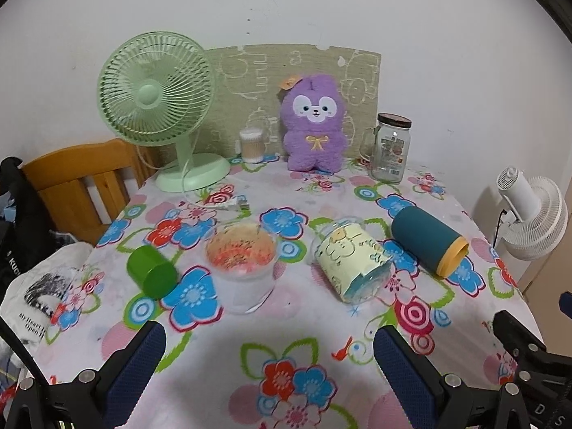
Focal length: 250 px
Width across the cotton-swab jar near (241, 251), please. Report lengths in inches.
2.3 in
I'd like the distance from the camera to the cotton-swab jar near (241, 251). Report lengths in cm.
24.8 cm
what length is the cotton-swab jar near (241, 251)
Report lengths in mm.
96 mm
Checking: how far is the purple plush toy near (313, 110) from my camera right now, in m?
0.447 m
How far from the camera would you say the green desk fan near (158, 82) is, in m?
0.299 m
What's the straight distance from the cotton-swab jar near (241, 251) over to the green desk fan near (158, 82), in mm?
307 mm
